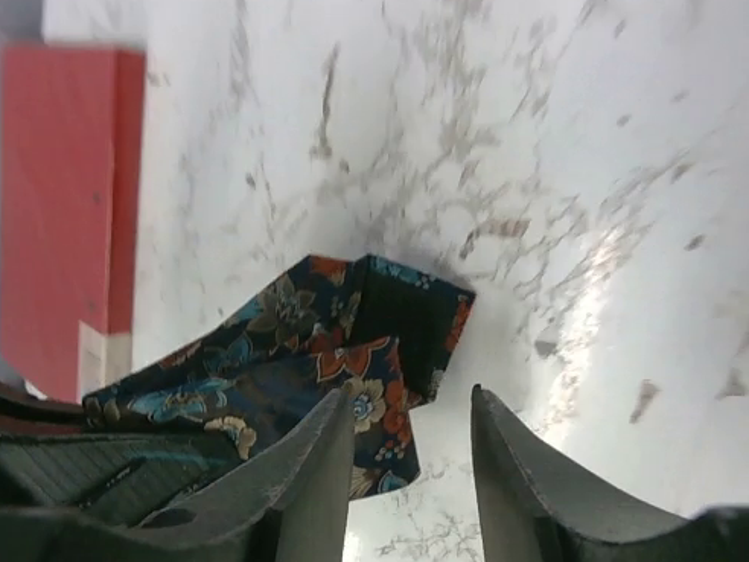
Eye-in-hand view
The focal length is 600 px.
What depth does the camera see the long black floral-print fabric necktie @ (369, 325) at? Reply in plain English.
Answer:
The camera sees the long black floral-print fabric necktie @ (369, 325) at a depth of 29.6 centimeters.
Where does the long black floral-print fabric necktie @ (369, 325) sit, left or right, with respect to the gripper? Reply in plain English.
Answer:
Relative to the gripper, the long black floral-print fabric necktie @ (369, 325) is on the left.
